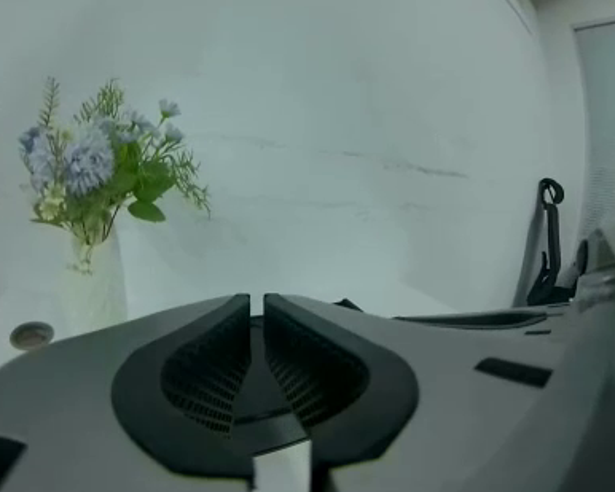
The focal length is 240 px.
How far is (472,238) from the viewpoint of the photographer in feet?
2.649

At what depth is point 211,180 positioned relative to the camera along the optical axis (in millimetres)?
339

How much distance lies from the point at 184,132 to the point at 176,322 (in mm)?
315

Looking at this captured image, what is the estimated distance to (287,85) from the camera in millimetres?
346

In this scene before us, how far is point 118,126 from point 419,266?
0.721 meters

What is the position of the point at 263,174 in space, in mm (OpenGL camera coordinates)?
(-70, 117, -378)

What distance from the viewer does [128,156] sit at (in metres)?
0.146

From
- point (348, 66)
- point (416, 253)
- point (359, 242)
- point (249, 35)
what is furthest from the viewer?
point (416, 253)

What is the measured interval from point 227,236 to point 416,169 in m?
0.468

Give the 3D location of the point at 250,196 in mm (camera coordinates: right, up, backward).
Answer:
(-92, 79, -380)

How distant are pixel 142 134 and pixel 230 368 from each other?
18.1 cm

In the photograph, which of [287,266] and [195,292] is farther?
[287,266]

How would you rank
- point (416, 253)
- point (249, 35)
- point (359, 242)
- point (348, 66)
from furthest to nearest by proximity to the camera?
point (416, 253) > point (359, 242) > point (348, 66) > point (249, 35)

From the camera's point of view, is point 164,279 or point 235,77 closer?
point 235,77

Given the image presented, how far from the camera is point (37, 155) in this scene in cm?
8.8

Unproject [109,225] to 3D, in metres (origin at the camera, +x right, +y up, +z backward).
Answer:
(-0.189, 0.010, -0.185)

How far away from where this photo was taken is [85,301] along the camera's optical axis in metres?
0.176

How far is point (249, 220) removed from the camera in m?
0.392

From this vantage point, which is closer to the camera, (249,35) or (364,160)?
(249,35)

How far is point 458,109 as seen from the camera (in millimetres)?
600

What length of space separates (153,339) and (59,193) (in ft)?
0.342

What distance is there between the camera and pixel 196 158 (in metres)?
0.316

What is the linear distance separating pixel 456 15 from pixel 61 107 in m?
1.086
